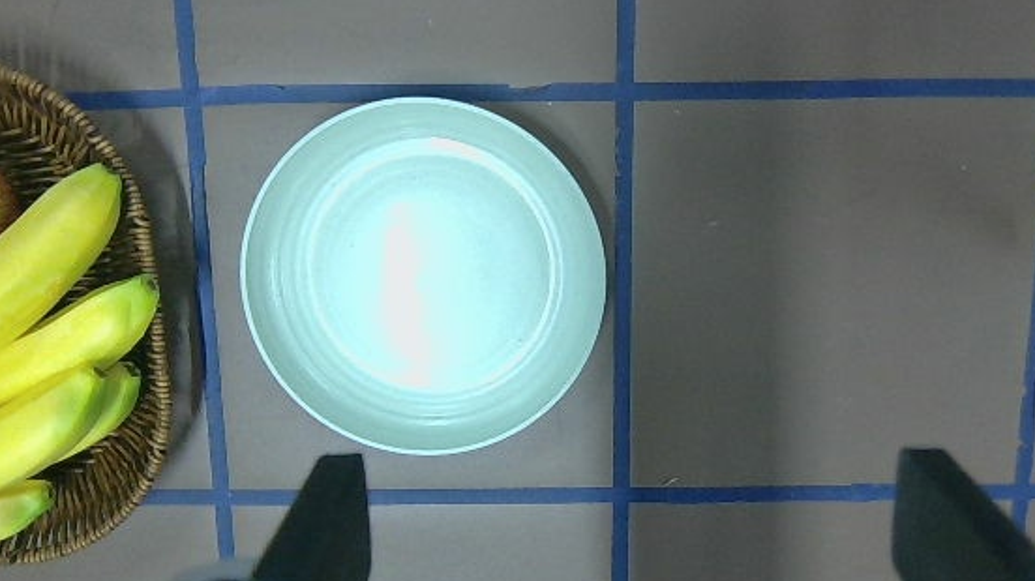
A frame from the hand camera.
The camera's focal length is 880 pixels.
Judging by the image, how wide do you think the plate is?
Best guess: 199 mm.
What is the distance between the camera and the plate?
Roughly 504 mm.
